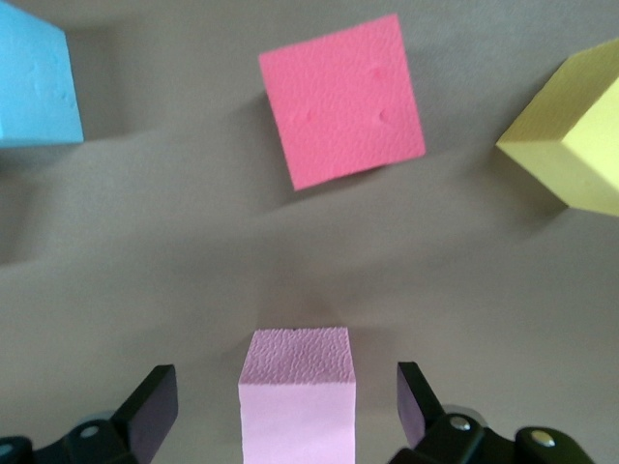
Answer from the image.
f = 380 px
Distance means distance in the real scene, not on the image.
The Euclidean distance from the spot at (313, 289) to the spot at (21, 174) measures 19.2 cm.
The straight-line distance between the spot at (377, 38) and the spot at (552, 358) is 23.0 cm.
Of the spot at (21, 174) and the spot at (377, 38), the lower depth value goes to the spot at (377, 38).
From where the picture was taken, the spot at (313, 289) is about 23.8 cm away.
The spot at (442, 377) sits 25.0 cm from the camera.
From the lens, the spot at (552, 358) is about 24.6 cm away.
Looking through the camera, the spot at (16, 223) is about 23.2 cm away.
The depth of the spot at (204, 285) is 23.9 cm.
